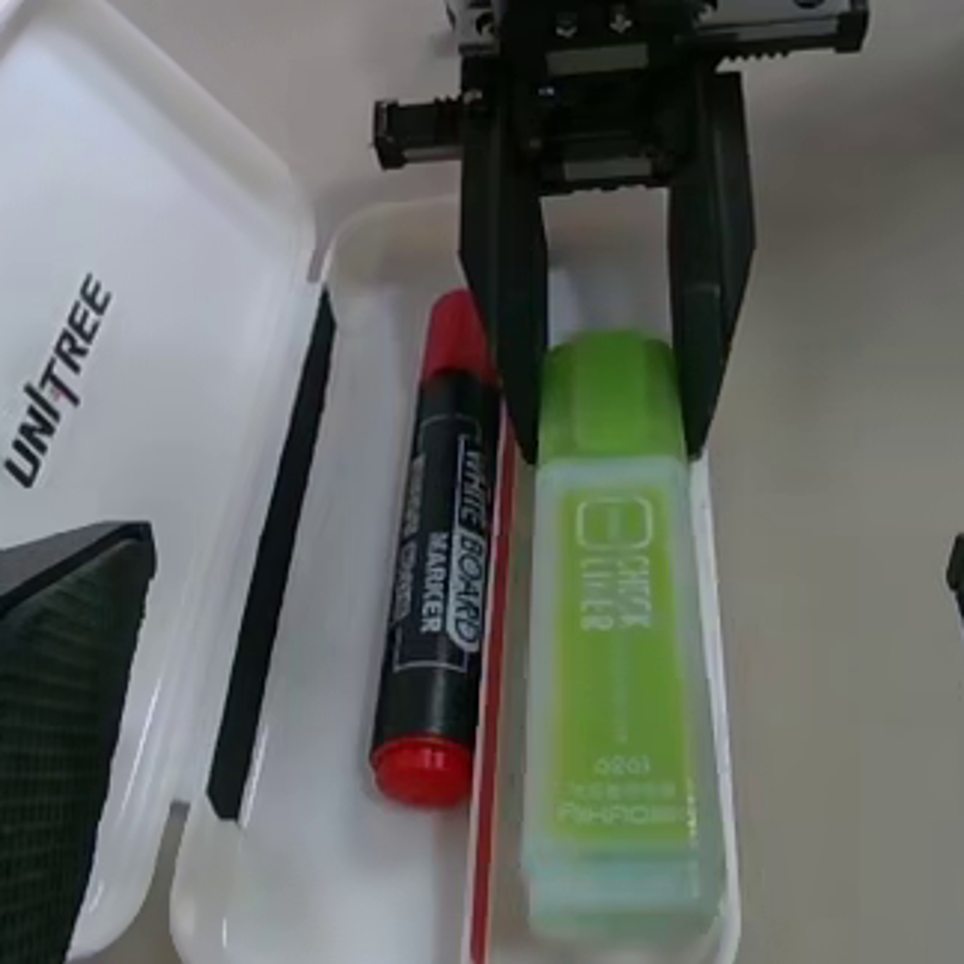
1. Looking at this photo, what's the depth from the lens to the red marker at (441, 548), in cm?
~22.8cm
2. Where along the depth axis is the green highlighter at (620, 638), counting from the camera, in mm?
~191mm
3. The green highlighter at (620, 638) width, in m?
~0.028m
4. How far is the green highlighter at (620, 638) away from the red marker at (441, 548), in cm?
~4.9cm
